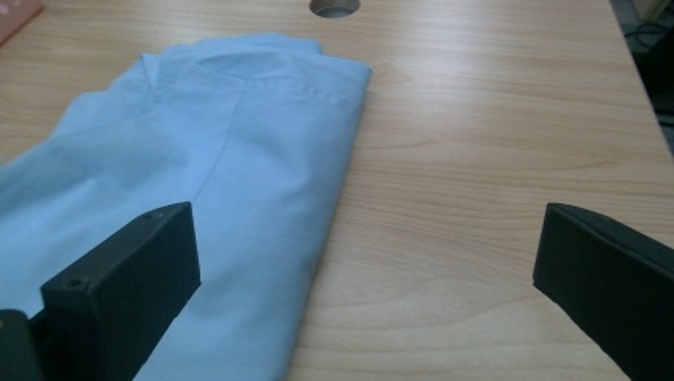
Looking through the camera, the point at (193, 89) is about 23.3 centimetres away.
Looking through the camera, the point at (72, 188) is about 20.2 centimetres away.
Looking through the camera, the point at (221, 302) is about 14.9 centimetres away.
